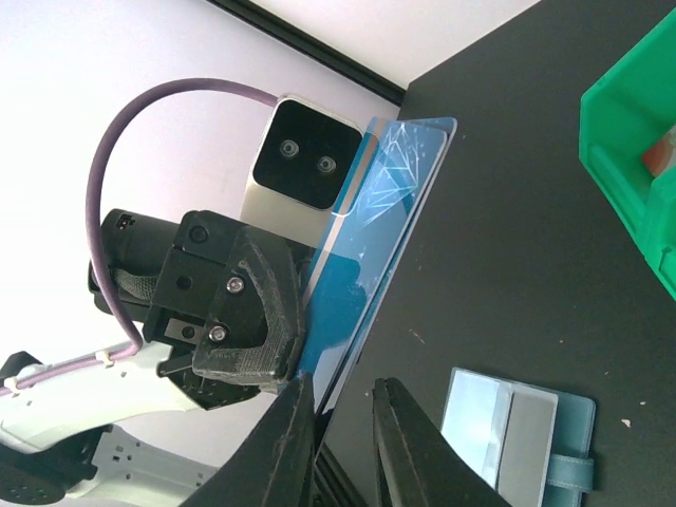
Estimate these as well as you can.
How long would a straight line from point (221, 152) to the green bin near (622, 137) be? No need to be exact. Tell me briefly.
Close to 26 inches.
Which object, point (88, 317) or the green bin near (622, 137), has more distance to the camera? Tell me briefly.
Point (88, 317), by depth.
Distance of point (308, 129) from camera < 14 inches?
Yes
Estimate how far from the lens point (93, 256) is. No need to be exact. Tell me briefly.
Estimated at 9 inches.
Which is the more distant of point (221, 152) and point (143, 398)? Tell me briefly.
Point (221, 152) is the more distant one.
If you measured straight from point (143, 398) to point (302, 81) with a ruler, what would you get? No need to be exact. Tell me briefly.
About 28 inches.
